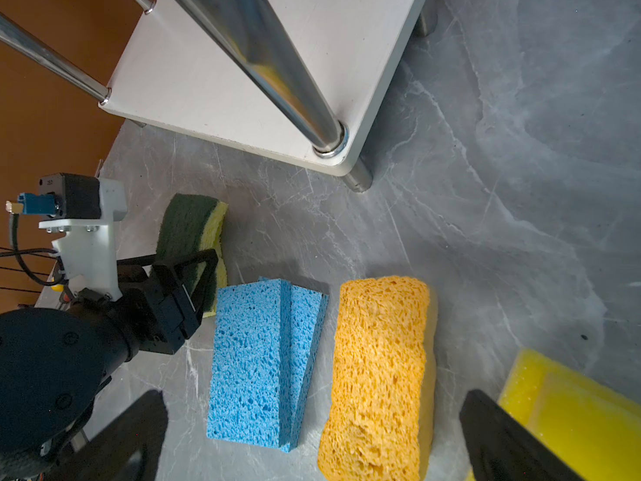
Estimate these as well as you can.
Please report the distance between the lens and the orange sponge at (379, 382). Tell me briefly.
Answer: Somewhere near 0.163 meters.
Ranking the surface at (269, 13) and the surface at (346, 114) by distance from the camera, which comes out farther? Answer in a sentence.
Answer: The surface at (346, 114) is deeper.
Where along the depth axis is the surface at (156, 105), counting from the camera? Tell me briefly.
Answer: Somewhere near 0.377 meters.
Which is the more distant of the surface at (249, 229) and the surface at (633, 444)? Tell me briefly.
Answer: The surface at (249, 229), by depth.
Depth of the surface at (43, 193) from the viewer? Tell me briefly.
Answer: Close to 0.208 meters.
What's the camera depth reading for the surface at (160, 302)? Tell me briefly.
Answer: Somewhere near 0.232 meters.
